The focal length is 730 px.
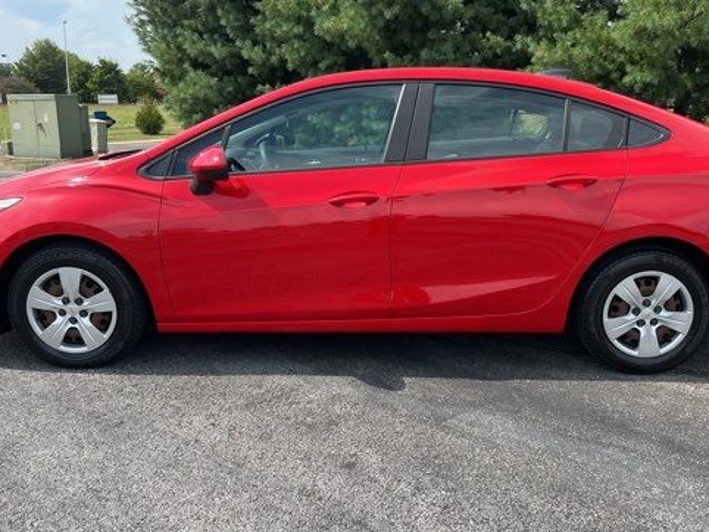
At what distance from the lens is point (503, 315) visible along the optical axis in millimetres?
3875

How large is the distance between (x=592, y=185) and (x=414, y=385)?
138 cm

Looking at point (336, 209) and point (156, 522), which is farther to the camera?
point (336, 209)

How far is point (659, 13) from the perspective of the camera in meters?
10.7

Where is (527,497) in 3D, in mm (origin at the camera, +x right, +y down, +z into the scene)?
(654, 877, 2739)

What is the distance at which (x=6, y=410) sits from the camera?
359 centimetres

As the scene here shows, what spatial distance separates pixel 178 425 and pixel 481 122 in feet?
7.12

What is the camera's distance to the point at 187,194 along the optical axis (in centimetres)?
388

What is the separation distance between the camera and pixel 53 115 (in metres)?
18.3

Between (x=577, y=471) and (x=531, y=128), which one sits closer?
(x=577, y=471)

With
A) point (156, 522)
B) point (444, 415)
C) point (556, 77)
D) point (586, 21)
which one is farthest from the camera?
point (586, 21)

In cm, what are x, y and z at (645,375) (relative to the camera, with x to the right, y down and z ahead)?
(157, 59, 390)

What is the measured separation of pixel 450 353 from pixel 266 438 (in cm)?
144

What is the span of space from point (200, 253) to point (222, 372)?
2.21ft

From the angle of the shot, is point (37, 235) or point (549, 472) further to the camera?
point (37, 235)

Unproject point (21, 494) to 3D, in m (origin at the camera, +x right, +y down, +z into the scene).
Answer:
(-1.27, 0.87, 2.83)

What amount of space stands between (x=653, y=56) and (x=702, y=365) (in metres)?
8.29

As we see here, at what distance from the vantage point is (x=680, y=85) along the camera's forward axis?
11.4m

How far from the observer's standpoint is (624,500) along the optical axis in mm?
2704

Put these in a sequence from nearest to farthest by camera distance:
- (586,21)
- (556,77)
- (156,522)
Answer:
(156,522)
(556,77)
(586,21)

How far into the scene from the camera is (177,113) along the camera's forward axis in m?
15.5

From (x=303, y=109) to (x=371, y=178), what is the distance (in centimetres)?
57

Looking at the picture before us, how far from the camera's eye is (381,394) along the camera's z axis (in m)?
3.71
